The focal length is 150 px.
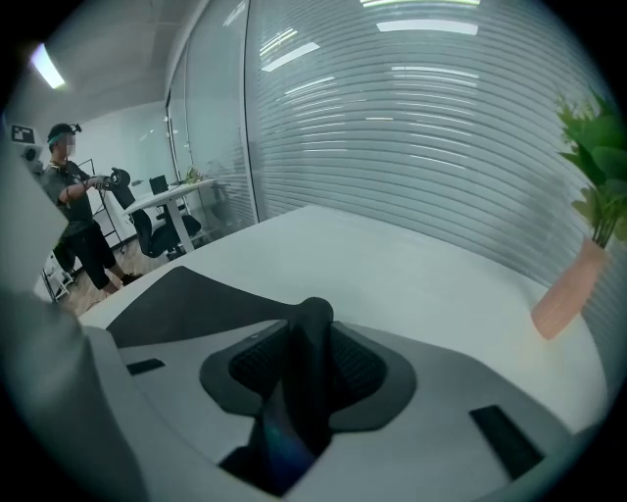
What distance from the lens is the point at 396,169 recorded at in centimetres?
26.7

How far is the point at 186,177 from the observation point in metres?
0.81

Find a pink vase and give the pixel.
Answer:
(568,295)

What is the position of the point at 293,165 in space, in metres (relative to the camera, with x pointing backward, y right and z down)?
(-0.425, -0.063, -0.260)

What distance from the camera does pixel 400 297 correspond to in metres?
0.14

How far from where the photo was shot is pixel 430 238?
0.26m

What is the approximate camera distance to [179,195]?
0.72m

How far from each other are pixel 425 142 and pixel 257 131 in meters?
0.54

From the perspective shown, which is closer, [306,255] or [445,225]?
[306,255]

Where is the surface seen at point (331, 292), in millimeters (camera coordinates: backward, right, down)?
(-154, 19, 47)

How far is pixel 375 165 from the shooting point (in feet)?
0.95

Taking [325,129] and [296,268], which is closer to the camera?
[296,268]

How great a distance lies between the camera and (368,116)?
9.59 inches

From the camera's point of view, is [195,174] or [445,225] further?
[195,174]

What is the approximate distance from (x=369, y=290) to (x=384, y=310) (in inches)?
1.09

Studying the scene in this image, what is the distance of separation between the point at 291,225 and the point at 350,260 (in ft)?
0.49

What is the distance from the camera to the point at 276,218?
1.098ft

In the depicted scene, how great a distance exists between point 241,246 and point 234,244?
16 millimetres
